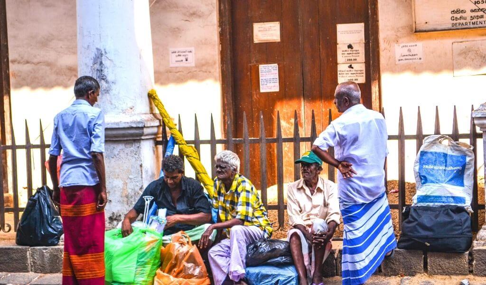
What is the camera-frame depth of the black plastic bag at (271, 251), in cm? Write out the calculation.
Opposite edges: (246, 256), (291, 254)
Physical span across the line of sight ≈ 34.8 cm
Span in pixels = √((291 - 246)² + (256 - 254)²) = 45 px
Focal length ≈ 630 px
Depth = focal length × physical span / span in pixels = 630 × 34.8 / 45 = 487.2 cm
